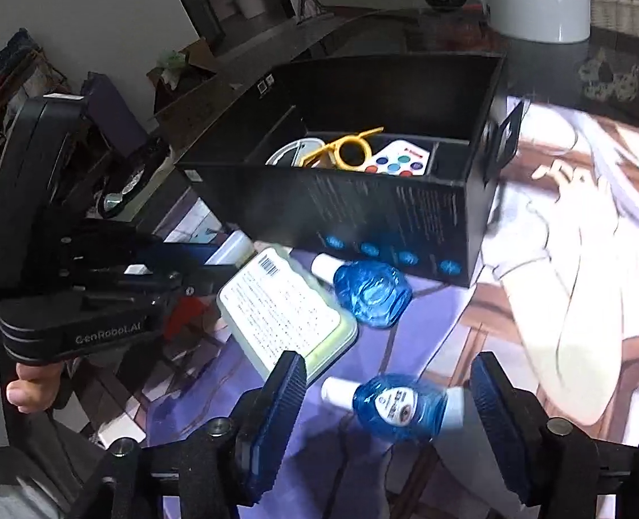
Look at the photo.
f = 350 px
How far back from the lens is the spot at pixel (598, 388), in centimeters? It's roughly 11.0 centimeters from the lens.
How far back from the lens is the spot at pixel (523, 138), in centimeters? It's roughly 20.7 centimeters from the lens.
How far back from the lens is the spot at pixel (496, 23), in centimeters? It's roughly 32.5 centimeters from the lens.
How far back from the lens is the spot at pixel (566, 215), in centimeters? It's roughly 16.3 centimeters from the lens.
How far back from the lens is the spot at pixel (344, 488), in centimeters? It's roughly 13.2 centimeters from the lens.
